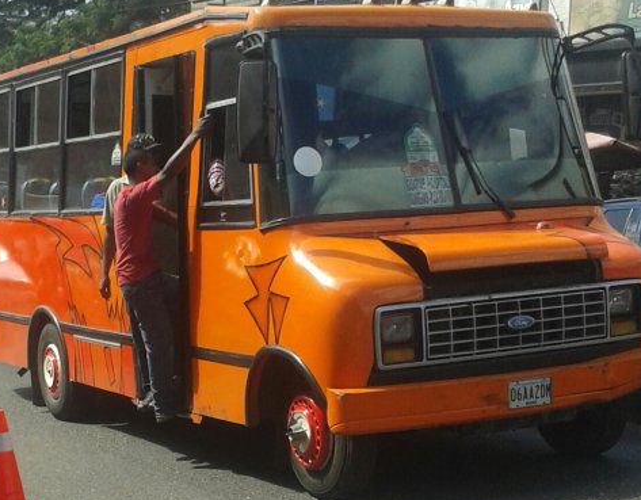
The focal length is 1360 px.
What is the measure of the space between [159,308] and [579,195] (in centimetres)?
255

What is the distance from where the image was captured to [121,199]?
8186 mm

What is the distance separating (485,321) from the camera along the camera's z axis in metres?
6.81

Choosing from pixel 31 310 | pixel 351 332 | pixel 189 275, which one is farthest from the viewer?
pixel 31 310

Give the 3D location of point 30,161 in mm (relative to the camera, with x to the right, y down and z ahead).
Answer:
(-2322, -705, 10823)

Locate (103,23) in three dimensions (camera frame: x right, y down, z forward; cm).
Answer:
(-604, -630, 3761)

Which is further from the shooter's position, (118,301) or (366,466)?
(118,301)

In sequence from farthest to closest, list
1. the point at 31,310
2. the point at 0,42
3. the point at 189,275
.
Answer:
the point at 0,42
the point at 31,310
the point at 189,275

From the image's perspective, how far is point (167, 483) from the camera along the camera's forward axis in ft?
25.6

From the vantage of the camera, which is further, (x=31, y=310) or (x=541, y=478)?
(x=31, y=310)

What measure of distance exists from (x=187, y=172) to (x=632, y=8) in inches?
668

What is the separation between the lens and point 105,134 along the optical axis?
935 cm

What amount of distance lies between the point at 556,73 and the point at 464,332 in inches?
78.2

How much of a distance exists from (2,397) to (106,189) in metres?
2.90

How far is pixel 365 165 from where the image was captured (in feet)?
23.9

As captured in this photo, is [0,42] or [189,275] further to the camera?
[0,42]

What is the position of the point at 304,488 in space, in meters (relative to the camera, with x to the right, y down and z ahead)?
(-0.09, 1.28, 7.33)

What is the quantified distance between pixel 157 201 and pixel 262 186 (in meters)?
1.35

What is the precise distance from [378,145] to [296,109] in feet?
1.61

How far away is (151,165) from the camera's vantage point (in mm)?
8293

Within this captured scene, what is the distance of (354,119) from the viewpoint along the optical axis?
7.30 meters

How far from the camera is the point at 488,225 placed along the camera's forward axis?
7385 millimetres

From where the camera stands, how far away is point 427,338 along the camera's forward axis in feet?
21.8
